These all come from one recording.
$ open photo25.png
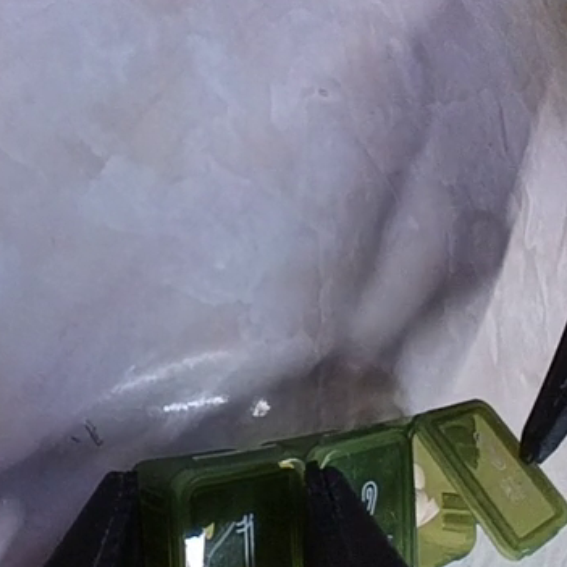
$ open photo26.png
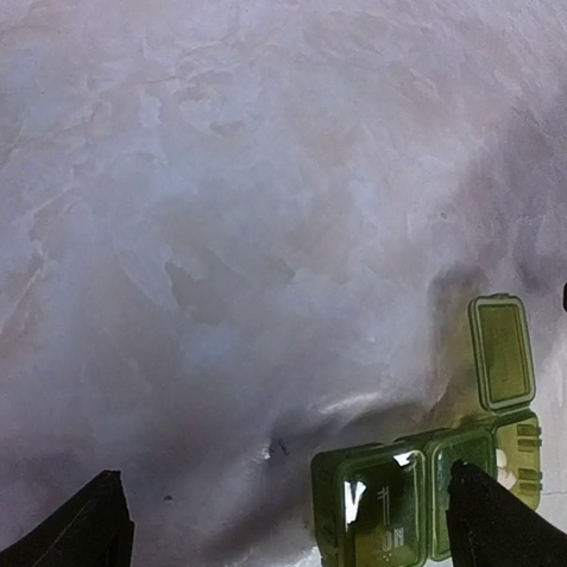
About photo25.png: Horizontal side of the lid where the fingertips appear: left
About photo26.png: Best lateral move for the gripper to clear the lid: left.
